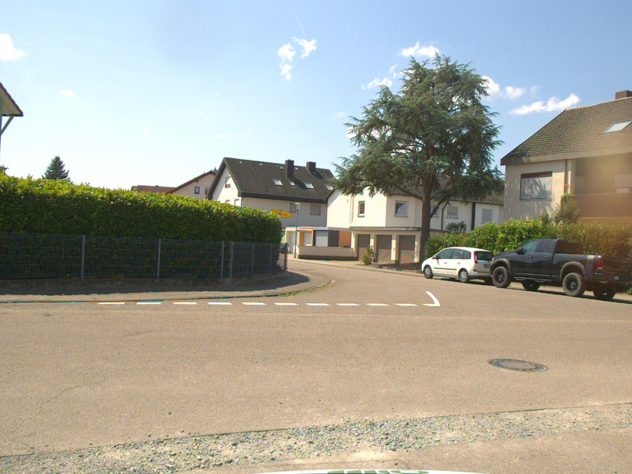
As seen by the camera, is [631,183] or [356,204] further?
[356,204]

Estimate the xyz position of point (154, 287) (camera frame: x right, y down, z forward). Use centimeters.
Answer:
(-431, 130, 1728)

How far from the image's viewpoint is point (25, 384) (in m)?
6.05

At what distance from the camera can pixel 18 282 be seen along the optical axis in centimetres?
1514

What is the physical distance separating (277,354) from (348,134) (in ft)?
120

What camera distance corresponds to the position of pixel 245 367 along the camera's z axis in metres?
7.14

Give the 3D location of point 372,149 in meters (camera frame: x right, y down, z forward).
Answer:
(3.37, -4.97, 38.02)

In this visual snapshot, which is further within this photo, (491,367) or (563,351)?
(563,351)

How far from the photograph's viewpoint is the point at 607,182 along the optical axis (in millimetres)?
34436

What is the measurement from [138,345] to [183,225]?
10883mm

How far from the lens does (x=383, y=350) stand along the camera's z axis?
8511 mm

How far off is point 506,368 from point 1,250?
12132 millimetres

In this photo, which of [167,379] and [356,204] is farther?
[356,204]

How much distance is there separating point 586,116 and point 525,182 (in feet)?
19.0

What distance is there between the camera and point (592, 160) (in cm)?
3534

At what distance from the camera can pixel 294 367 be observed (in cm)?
722

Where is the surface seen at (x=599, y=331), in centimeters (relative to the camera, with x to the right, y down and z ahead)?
(505, 160, 1116)

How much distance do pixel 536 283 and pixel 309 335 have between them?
19.8 m

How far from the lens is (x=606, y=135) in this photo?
113 ft

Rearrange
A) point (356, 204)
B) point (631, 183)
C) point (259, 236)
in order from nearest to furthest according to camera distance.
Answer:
point (259, 236), point (631, 183), point (356, 204)

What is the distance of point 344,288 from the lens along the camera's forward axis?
21100 millimetres

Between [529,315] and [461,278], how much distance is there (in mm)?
15762

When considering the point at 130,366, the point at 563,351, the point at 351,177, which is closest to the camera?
the point at 130,366
